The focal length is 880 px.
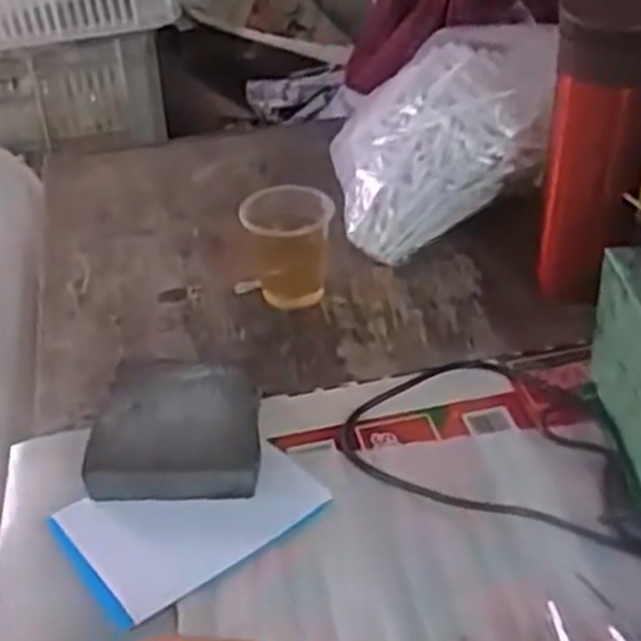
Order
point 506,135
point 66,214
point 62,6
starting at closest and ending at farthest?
point 506,135, point 66,214, point 62,6

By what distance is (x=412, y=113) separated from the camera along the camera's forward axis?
0.649 meters

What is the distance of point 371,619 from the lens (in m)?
0.440

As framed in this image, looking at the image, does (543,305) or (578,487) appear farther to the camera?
(543,305)

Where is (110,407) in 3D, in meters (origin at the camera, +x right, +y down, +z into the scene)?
(-0.126, 0.053, 0.532)

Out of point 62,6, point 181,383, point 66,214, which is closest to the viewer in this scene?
point 181,383

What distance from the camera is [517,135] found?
2.088 feet

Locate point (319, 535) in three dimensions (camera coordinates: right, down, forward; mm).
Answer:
(-1, 119, 481)

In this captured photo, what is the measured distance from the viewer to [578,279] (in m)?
0.628

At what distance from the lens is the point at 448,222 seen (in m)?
0.675

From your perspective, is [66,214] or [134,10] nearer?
[66,214]

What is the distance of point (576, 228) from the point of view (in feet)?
2.016

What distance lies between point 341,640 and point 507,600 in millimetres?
88

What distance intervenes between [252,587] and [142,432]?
0.118m

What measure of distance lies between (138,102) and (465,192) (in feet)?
2.394

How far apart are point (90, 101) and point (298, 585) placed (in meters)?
0.958

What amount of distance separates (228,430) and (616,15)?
338 mm

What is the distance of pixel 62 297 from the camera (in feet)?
2.226

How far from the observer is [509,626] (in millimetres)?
430

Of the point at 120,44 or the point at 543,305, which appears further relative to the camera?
the point at 120,44

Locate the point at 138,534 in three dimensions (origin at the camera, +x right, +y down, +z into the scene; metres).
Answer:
(-0.102, 0.120, 0.493)

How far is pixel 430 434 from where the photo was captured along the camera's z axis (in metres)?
0.544
